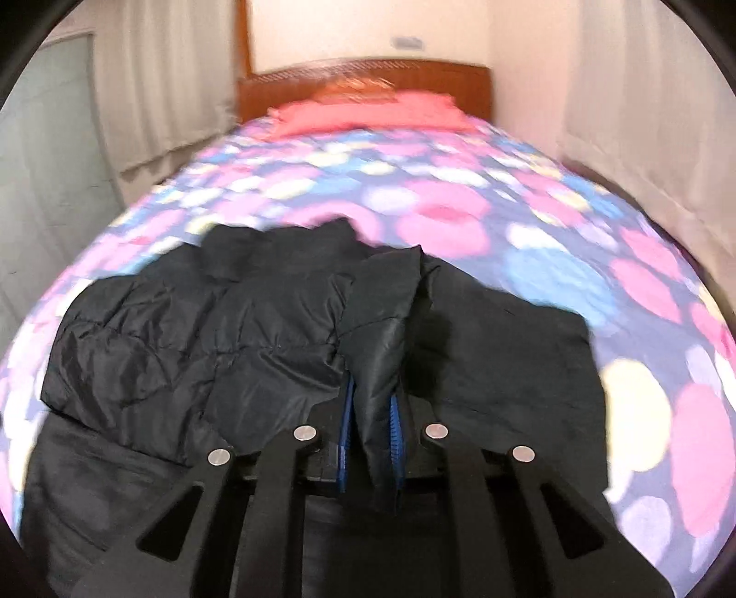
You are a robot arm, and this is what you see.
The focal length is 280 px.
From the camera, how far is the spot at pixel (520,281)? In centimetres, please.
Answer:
Roughly 26.7 cm.
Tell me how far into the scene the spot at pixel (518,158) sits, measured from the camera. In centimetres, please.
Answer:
Roughly 65.4 cm.
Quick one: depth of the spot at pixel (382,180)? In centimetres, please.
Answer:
Roughly 47.4 cm.
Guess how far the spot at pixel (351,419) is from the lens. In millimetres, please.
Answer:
Roughly 90 mm.
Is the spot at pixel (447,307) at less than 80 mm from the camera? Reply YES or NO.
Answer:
NO.
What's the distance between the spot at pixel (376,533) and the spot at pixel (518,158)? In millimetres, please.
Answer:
Roughly 881 mm.
